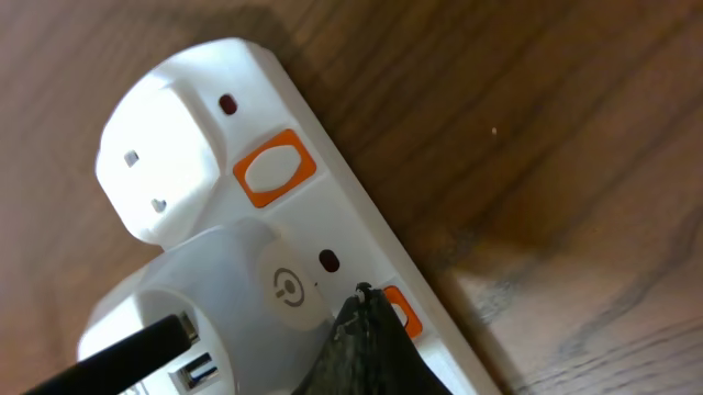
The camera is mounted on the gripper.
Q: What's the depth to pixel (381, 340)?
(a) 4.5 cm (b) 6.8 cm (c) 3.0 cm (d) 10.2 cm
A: b
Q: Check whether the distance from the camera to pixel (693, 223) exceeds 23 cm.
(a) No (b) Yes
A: a
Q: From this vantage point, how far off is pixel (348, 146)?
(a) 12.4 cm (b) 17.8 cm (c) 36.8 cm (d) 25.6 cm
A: a
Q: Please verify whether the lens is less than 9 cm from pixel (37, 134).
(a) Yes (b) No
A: b
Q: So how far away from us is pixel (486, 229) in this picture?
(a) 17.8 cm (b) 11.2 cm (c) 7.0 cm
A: b
